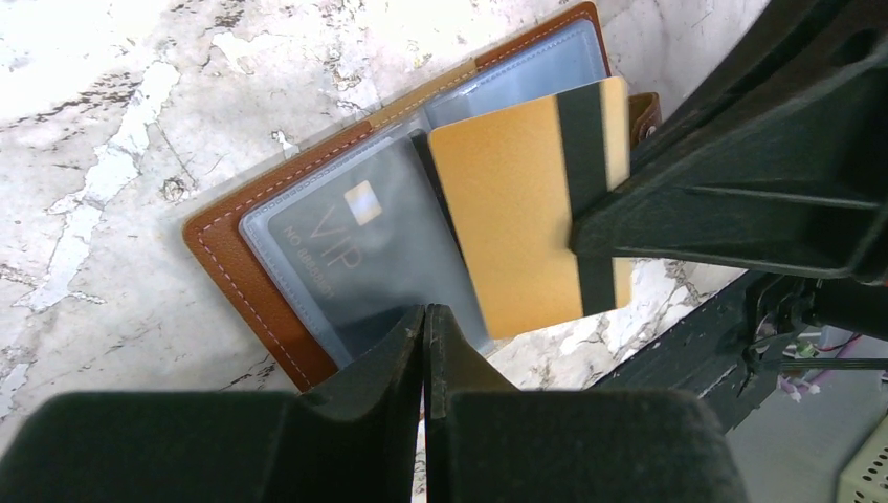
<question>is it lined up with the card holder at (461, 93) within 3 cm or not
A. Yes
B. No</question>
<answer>B</answer>
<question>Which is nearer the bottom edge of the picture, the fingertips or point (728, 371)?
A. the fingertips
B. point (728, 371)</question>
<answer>B</answer>
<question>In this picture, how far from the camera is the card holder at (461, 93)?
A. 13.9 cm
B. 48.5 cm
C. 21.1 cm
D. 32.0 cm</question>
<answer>A</answer>
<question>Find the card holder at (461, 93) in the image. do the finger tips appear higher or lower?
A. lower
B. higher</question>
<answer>A</answer>
